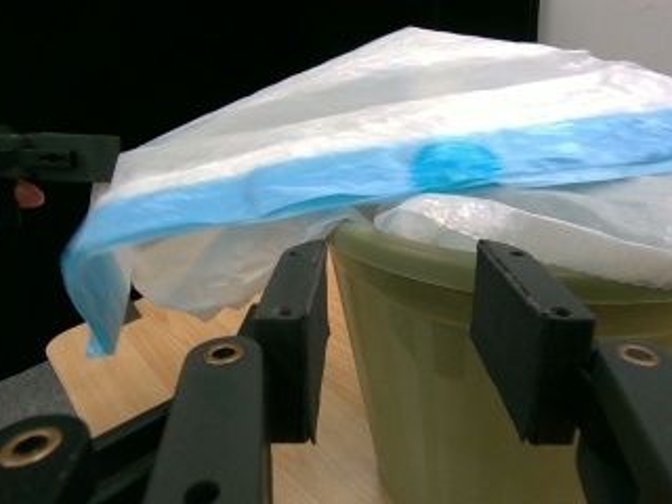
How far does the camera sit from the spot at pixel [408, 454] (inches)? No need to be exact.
It's about 9 in away.
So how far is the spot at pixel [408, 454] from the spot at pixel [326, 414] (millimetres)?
Roughly 132 mm.
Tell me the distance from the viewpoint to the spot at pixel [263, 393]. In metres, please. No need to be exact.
The depth is 0.06 m.
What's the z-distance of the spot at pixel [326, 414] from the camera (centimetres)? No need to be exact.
34 cm.
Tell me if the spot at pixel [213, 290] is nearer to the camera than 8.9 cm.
No.
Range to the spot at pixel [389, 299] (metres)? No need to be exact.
Around 0.17 m.
